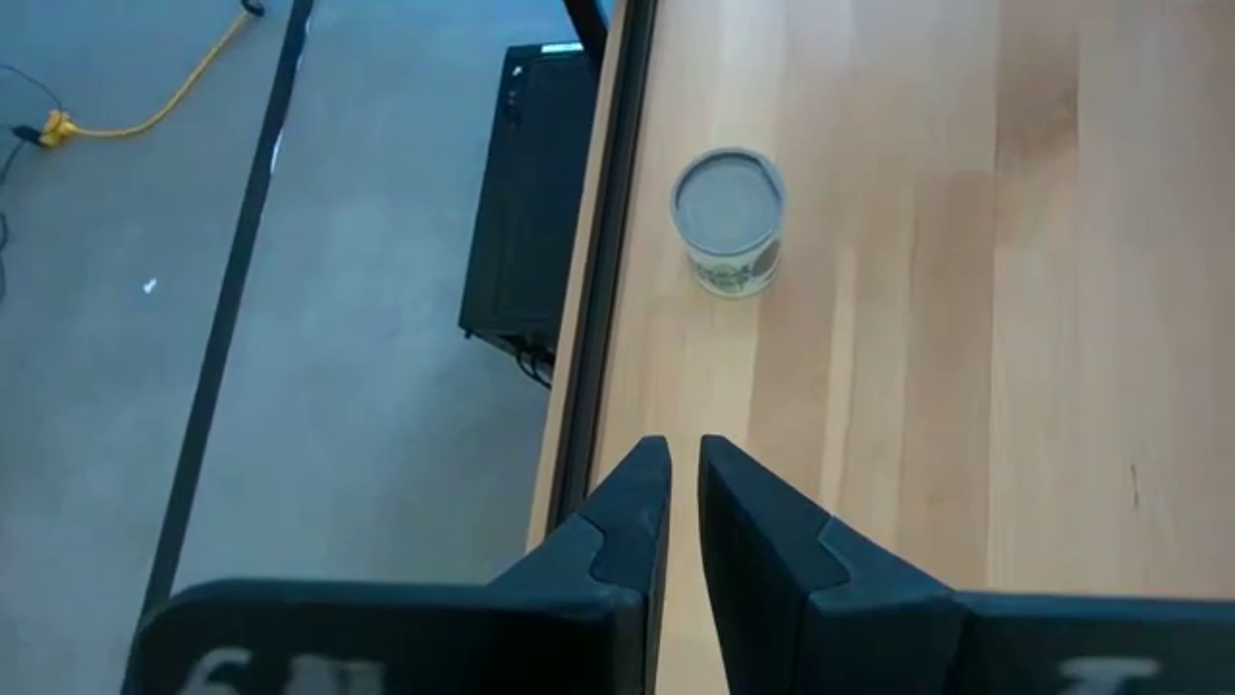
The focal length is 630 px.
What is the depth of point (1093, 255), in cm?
37.8
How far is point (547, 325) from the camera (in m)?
0.851
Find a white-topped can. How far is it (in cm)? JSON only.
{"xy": [730, 186], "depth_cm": 35.8}
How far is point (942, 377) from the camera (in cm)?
38.3
